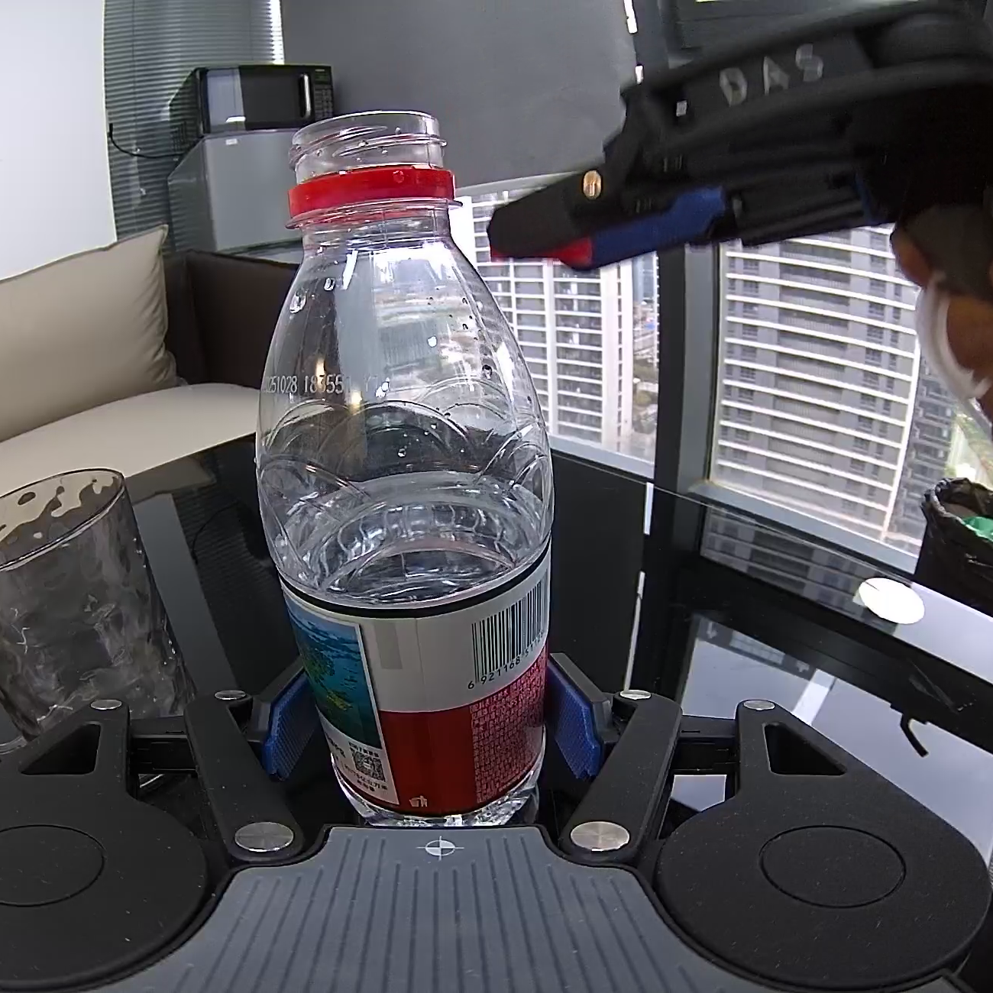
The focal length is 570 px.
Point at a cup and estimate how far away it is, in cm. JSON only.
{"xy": [43, 584], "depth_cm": 13.5}
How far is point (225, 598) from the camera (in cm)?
30.2
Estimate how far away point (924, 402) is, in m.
0.81
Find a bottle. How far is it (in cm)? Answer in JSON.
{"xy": [408, 487], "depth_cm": 9.9}
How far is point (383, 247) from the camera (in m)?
0.10
